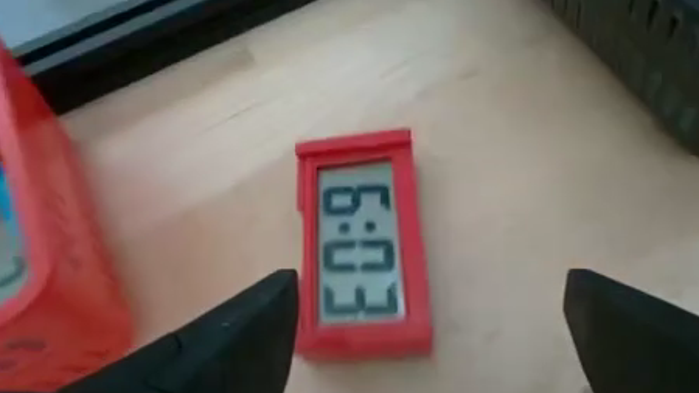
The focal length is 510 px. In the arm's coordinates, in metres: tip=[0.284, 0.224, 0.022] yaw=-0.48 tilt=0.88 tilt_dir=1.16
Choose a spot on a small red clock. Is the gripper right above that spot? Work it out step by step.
Small red clock: at (365, 243)
Spot straight below the gripper: (429, 310)
Error right in the image ≈ -0.017 m
Error up in the image ≈ 0.019 m
Image right, in the arm's axes = (cos(yaw), sin(yaw)) = (cos(-0.48), sin(-0.48)) = (0.887, -0.462)
Image up, in the arm's axes = (-sin(yaw), cos(yaw)) = (0.462, 0.887)
Move = error right * image right + error up * image up = -0.017 * (0.887, -0.462) + 0.019 * (0.462, 0.887) = (-0.006, 0.025) m
Goal = tip + move = (0.284, 0.224) + (-0.006, 0.025) = (0.278, 0.249) m
Length of the move = sqrt((-0.006)^2 + 0.025^2) = 0.026 m
Lined up (within 0.02 m)? 0.026 >= 0.02, so no
